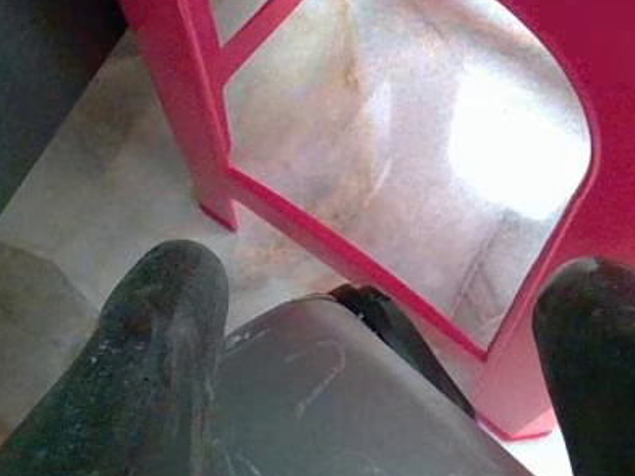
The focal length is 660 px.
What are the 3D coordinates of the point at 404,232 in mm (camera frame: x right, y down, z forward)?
(79, -5, 599)

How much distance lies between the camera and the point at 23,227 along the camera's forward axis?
0.642 m

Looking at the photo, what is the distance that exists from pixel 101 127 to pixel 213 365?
61.0cm

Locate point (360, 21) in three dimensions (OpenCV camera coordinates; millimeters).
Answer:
(42, -213, 655)

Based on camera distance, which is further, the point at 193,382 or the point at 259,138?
the point at 259,138

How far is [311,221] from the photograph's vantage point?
1.472 feet

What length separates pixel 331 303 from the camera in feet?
0.685

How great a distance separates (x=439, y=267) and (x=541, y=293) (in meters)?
0.491

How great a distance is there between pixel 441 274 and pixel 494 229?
0.064 m

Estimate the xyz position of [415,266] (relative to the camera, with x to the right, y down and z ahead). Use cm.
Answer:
(8.8, 2.6, 59.0)

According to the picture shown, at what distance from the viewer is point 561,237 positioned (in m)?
0.237

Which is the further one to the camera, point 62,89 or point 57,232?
point 57,232

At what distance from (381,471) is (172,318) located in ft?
0.184

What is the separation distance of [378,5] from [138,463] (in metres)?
0.653

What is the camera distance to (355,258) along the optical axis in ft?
1.443

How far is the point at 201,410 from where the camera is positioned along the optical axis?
0.276ft

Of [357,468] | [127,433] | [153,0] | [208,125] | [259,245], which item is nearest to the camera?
[127,433]

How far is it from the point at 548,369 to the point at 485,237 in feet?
1.649

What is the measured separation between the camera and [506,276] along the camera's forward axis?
0.576 metres

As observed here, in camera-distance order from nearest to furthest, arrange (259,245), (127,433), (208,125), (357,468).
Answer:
(127,433)
(357,468)
(208,125)
(259,245)

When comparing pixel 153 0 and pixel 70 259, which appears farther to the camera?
pixel 70 259

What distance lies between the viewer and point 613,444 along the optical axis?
76mm

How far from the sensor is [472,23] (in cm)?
64.3
